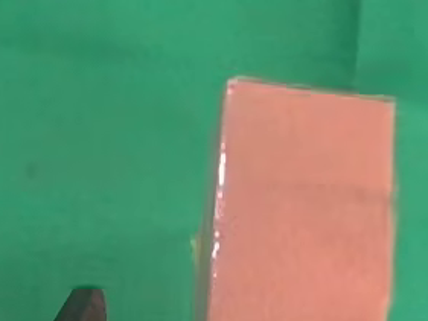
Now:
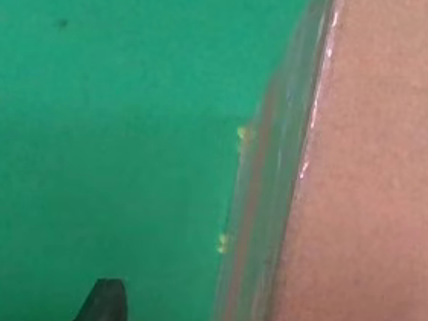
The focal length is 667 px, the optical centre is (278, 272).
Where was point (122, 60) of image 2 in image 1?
[84, 196]
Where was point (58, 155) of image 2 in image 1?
[35, 284]
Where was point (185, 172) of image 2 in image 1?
[148, 284]
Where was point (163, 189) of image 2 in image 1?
[130, 301]
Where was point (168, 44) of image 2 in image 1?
[122, 178]
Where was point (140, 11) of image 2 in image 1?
[95, 154]
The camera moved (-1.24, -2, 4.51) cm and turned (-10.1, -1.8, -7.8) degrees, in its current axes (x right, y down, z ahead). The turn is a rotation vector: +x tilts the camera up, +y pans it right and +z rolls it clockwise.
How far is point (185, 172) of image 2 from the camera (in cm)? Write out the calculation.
Match in image 1: (148, 284)
Lens distortion: small
Corrected for the turn = (148, 284) rotated by (10.1, 1.8, 7.8) degrees = (175, 150)
Shift in y = 150 - 172 = -22 px
Pixels from centre = 150 - 272 = -122 px
Depth = (focal length × move down - pixels from centre × move ahead) / shift = (667 × (-2) - (-122) × 4.51) / (-22) = (-1334 - (-550.22)) / (-22) = -783.78 / (-22) = 35.6 cm
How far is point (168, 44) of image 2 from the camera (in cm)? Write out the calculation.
Match in image 1: (122, 178)
Lens distortion: small
Corrected for the turn = (122, 178) rotated by (10.1, 1.8, 7.8) degrees = (160, 35)
Shift in y = 35 - 44 = -9 px, too small to triangulate
Depth by eye ≈ 35.3 cm
